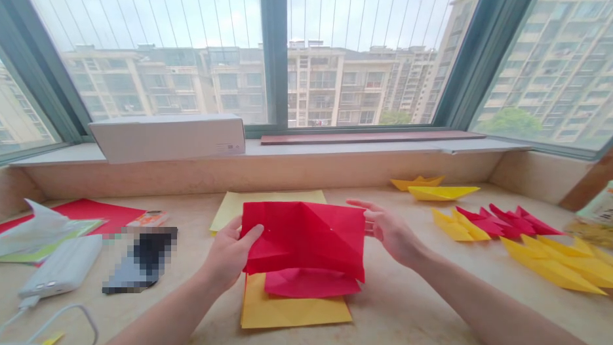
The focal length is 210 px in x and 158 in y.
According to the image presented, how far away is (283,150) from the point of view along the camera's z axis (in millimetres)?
662

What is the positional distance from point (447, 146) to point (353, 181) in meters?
0.33

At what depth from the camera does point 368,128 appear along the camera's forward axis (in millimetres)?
921

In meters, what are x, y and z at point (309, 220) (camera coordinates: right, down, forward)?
(0.004, 0.109, 0.352)

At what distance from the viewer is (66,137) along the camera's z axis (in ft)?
2.18

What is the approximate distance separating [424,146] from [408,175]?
13.1 cm

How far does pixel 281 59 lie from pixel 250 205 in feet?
2.22

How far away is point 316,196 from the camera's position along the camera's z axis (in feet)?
1.96

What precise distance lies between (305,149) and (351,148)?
0.488 ft

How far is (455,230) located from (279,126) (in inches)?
26.68

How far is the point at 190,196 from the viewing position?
639 mm

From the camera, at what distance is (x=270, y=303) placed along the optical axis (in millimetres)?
279

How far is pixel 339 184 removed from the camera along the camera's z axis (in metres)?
0.72

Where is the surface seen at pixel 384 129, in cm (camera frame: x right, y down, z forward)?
(32.0, -23.4, 92.0)

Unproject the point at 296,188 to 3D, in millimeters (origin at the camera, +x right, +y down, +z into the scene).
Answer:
(-37, 71, 692)

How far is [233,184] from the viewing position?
65.1cm

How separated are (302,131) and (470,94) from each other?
67.6 centimetres

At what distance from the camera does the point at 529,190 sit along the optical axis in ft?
2.36
